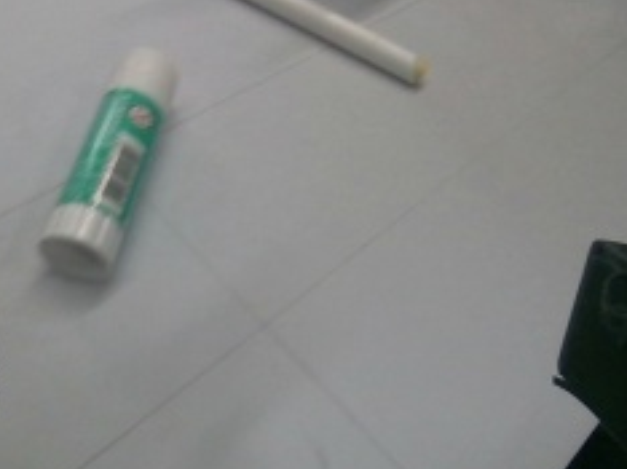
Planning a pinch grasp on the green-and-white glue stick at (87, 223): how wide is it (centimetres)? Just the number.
2.2
